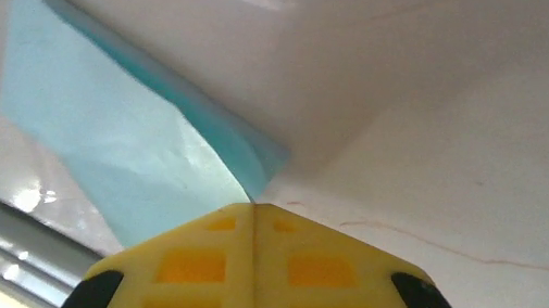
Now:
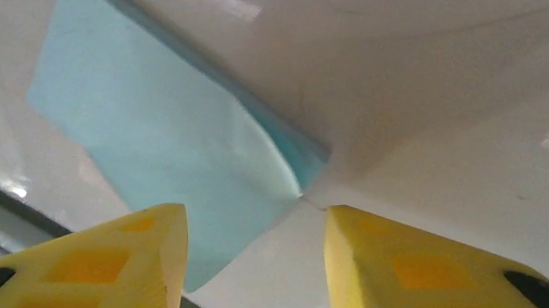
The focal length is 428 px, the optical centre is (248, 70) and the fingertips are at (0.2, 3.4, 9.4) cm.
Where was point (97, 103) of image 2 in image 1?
[61, 112]
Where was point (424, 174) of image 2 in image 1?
[383, 164]
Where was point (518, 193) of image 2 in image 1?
[475, 179]
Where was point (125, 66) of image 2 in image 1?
[80, 76]
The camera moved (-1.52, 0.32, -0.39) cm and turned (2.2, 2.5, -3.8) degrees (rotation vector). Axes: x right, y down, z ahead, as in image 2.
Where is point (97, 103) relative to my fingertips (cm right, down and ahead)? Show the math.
Match in image 1: (61, 112)
Lens distortion: small
Without the rotation = (61, 112) rotated by (-2.2, -2.5, 3.8) degrees = (35, 116)
Shift in x = 35 - 97 = -62 px
Pixels from centre = 35 - 248 = -213 px
Depth = (focal length · move right - pixels from centre · move ahead) / shift = (428 · (-1.52) - (-213) · (-0.39)) / (-62) = (-650.56 - 83.07) / (-62) = -733.63 / (-62) = 11.8 cm
Right of the camera = (x - centre x) · depth / focal length = (97 - 248) · 11.8 / 428 = -4.2 cm
Down from the camera = (y - centre y) · depth / focal length = (103 - 70) · 11.8 / 428 = 0.9 cm
From the fingertips = (right, down, depth) - fingertips = (-4.2, 0.9, 11.8) - (0.2, 3.4, 9.4) = (-4.4, -2.5, 2.4) cm
Between the fingers? no
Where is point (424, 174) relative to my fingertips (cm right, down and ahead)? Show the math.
Match in image 1: (383, 164)
Lens distortion: small
Without the rotation = (383, 164) rotated by (-2.2, -2.5, 3.8) degrees = (357, 188)
Shift in x = 357 - 424 = -67 px
Pixels from centre = 357 - 248 = 109 px
Depth = (focal length · move right - pixels from centre · move ahead) / shift = (428 · (-1.52) - 109 · (-0.39)) / (-67) = (-650.56 - (-42.51)) / (-67) = -608.05 / (-67) = 9.1 cm
Right of the camera = (x - centre x) · depth / focal length = (424 - 248) · 9.1 / 428 = 3.7 cm
Down from the camera = (y - centre y) · depth / focal length = (174 - 70) · 9.1 / 428 = 2.2 cm
From the fingertips = (right, down, depth) - fingertips = (3.7, 2.2, 9.1) - (0.2, 3.4, 9.4) = (3.5, -1.2, -0.3) cm
Between the fingers? maybe
